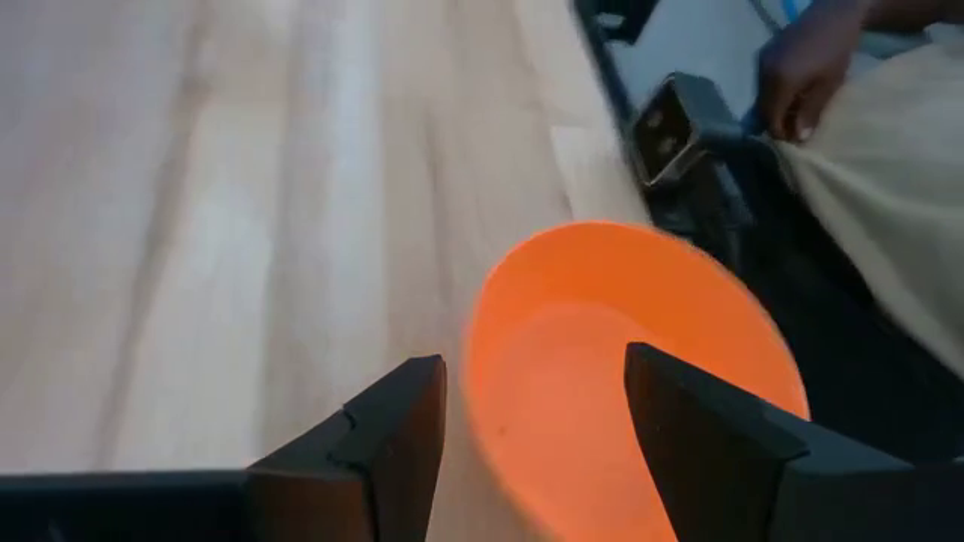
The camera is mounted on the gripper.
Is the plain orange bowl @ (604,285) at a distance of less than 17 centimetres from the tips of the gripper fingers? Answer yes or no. Yes.
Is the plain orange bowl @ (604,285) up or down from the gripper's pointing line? Down.
